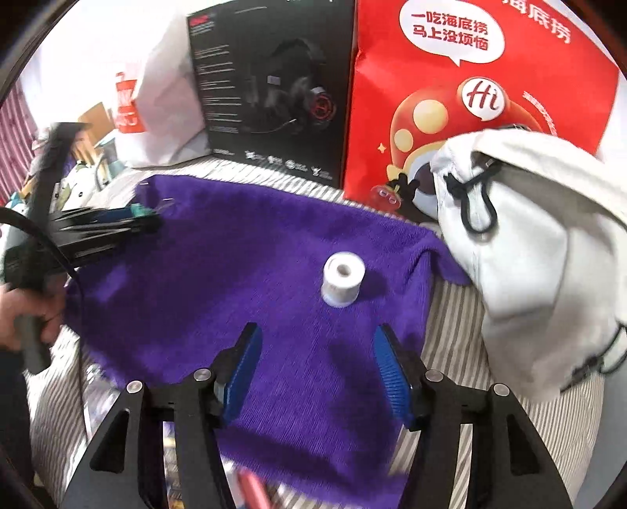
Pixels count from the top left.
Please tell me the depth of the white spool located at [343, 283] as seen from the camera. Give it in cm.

16.5

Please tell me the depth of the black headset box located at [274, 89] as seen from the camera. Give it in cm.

19.8

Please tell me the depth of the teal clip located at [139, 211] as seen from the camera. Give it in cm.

20.3

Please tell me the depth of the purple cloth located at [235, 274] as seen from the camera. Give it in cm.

20.3

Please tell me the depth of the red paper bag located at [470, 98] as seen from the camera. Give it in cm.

11.4

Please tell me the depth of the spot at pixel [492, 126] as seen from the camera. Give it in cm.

11.8

